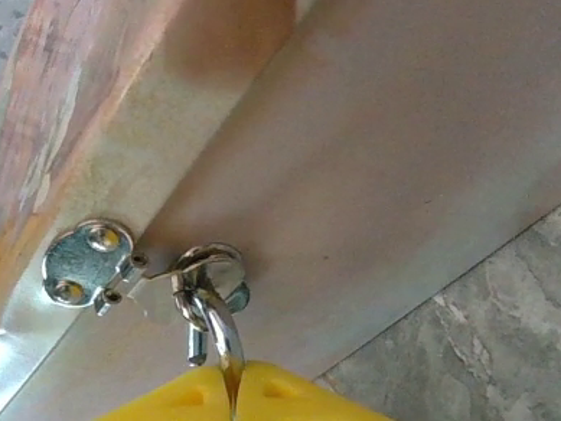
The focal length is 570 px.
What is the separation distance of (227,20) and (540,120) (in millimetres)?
54

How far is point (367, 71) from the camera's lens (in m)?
0.076

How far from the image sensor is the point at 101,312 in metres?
0.098

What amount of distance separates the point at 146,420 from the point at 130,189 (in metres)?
0.032

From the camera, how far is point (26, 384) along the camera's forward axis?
4.77 inches

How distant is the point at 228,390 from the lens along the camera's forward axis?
8.3 centimetres

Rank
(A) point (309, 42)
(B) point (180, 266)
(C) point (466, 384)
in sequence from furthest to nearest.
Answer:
(C) point (466, 384)
(B) point (180, 266)
(A) point (309, 42)

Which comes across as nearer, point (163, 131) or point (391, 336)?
point (163, 131)

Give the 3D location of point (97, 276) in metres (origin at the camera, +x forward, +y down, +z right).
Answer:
(0.091, 0.011, -0.030)

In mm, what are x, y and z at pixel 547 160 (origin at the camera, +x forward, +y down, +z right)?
(100, -9, 45)

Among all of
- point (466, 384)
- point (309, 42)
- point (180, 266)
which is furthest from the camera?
point (466, 384)

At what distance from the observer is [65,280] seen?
0.297ft

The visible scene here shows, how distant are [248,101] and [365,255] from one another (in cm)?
4.7

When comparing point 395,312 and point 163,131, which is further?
point 395,312

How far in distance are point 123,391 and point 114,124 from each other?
0.268ft

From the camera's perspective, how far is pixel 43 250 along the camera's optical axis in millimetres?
87

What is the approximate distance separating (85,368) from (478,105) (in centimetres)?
9.3

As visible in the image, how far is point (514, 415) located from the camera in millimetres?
109

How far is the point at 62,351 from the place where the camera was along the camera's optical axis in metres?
0.112

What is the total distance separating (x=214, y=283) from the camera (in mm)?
99

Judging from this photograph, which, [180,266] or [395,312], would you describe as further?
[395,312]

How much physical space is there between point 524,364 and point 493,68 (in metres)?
0.059

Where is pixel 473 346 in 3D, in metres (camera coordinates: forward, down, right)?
(0.119, 0.027, 0.039)
